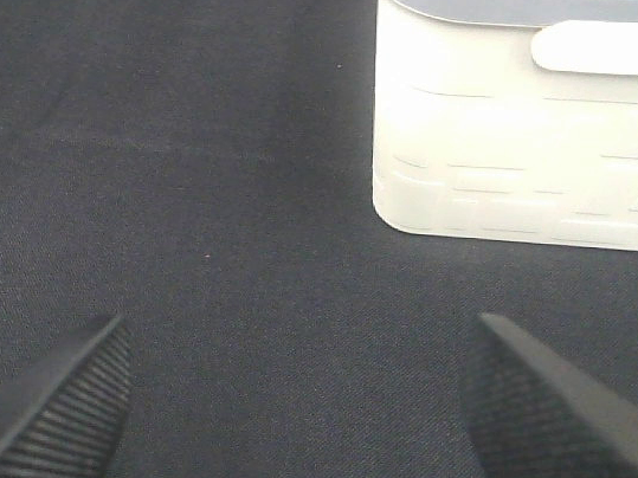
Locate the white basket and estimate the distance from the camera (inches). Answer: x=509, y=141, 14 inches
Depth reading at point x=193, y=463? Answer in inches. No need to be exact. Tell me briefly. Answer: Around 14 inches.
How far is the black table cover at x=155, y=176 from me, looking through this camera? Answer in inches. No need to be exact. Tell me briefly. Answer: Roughly 19 inches from the viewpoint.
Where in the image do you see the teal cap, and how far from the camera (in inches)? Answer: I don't see the teal cap anywhere in the frame.
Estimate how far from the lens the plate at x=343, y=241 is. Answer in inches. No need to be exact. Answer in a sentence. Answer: I don't see the plate anywhere in the frame.
